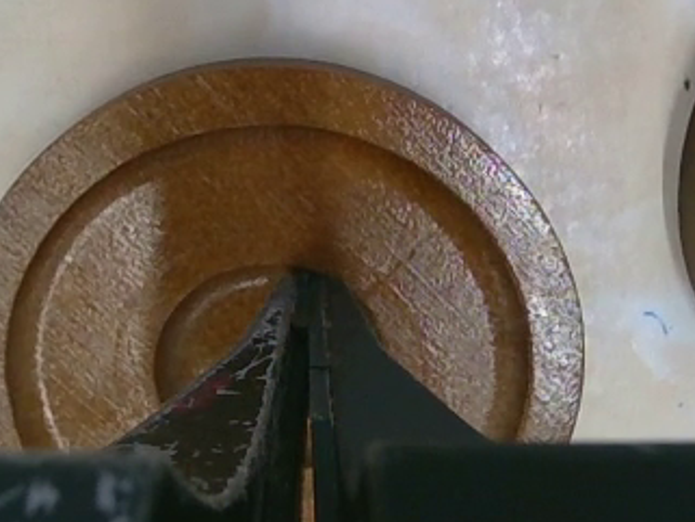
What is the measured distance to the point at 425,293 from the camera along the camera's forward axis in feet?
0.49

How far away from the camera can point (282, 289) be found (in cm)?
13.8

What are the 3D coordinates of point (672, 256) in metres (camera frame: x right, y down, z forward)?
(0.060, -0.001, 0.159)

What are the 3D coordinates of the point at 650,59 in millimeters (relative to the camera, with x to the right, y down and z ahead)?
(53, -35, 145)

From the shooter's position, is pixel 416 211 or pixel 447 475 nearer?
pixel 447 475

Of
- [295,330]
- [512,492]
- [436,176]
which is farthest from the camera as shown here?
[436,176]

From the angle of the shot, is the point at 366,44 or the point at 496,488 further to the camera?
the point at 366,44

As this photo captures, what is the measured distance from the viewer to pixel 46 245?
144 mm

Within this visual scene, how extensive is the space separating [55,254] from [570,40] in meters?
0.10

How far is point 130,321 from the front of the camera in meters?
0.15

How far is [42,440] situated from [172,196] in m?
0.05

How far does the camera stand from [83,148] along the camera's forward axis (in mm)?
137

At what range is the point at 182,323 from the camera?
152 millimetres

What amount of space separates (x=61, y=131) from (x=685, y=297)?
11.8 centimetres

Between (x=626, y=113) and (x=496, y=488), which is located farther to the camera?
(x=626, y=113)

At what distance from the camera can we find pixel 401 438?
0.08 metres

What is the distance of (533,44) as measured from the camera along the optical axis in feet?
0.47

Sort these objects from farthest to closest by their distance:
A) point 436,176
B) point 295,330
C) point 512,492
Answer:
point 436,176 > point 295,330 > point 512,492

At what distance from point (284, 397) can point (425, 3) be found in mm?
76

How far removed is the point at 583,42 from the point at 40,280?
0.10 meters

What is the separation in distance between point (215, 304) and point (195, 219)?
16mm

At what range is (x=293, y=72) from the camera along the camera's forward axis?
0.441 ft

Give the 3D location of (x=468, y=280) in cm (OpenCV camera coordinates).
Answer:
(2.1, 0.3, 15.0)
